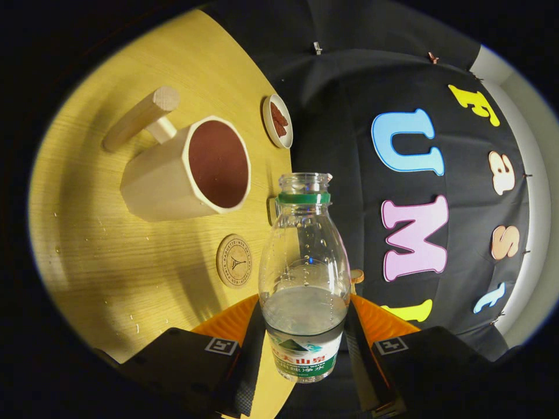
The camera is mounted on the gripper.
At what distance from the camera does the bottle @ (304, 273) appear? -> Along the camera's viewing axis, the bottle @ (304, 273) is 0.097m out.
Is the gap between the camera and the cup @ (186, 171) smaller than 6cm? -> no
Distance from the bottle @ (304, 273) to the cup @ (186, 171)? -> The real-world distance between the cup @ (186, 171) and the bottle @ (304, 273) is approximately 0.091m.
